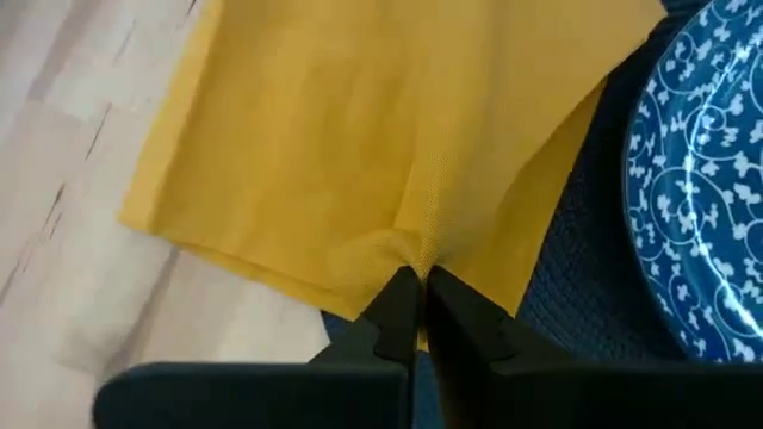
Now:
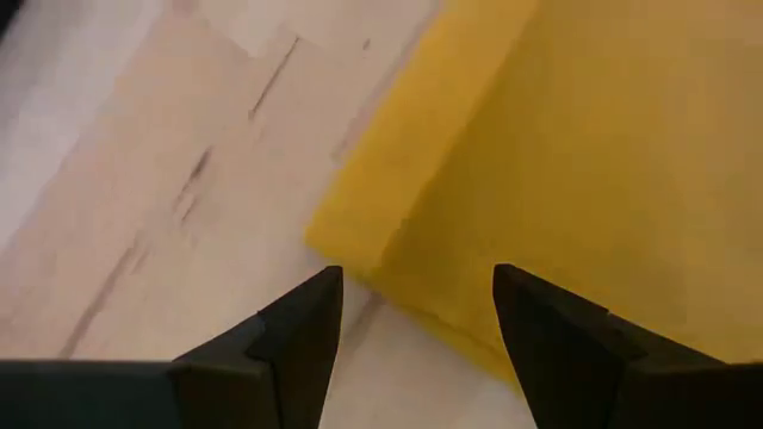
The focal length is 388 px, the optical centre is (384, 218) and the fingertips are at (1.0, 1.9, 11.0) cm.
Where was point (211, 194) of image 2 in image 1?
[69, 208]
